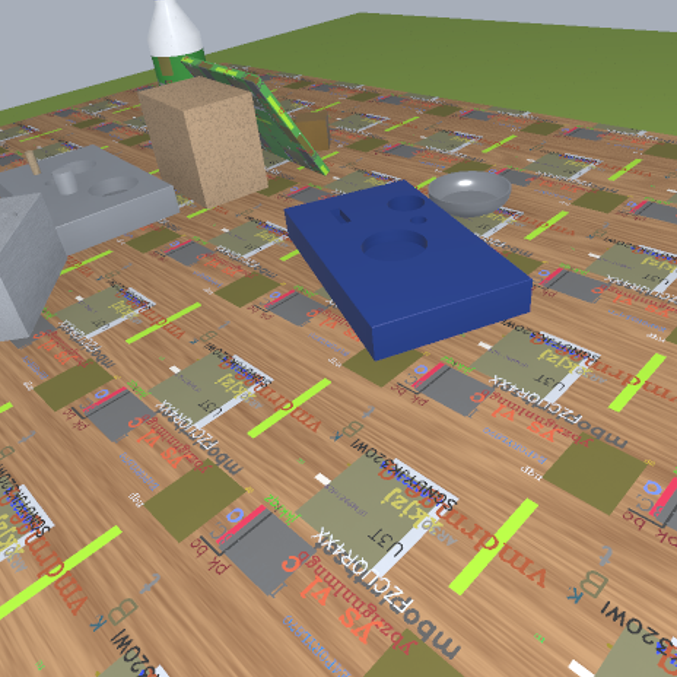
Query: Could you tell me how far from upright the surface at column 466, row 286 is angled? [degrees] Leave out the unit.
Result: 90
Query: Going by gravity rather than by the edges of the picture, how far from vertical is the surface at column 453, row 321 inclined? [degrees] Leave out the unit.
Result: 0
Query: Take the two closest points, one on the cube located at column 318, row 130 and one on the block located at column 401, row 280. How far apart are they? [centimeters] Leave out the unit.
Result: 20.1
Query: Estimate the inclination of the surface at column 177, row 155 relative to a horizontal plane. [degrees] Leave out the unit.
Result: 90
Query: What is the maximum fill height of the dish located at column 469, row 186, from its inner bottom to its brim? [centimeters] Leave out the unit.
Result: 1.7
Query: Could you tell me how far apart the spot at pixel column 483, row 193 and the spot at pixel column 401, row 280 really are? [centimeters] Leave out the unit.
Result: 22.1
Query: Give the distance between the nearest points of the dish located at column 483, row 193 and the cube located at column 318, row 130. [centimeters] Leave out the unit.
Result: 20.2
